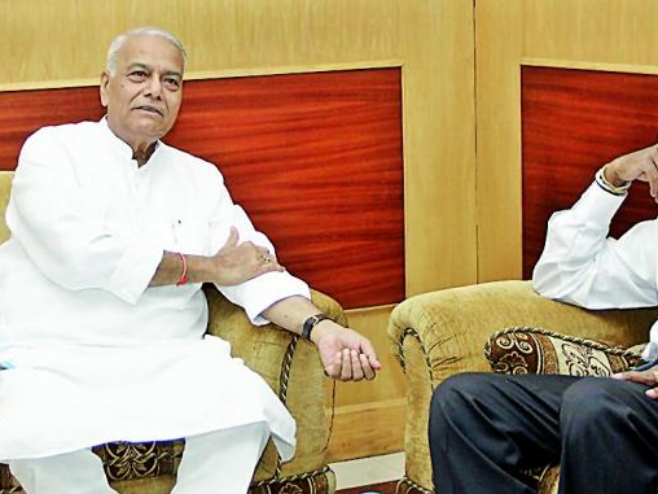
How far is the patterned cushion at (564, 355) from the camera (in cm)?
353.9
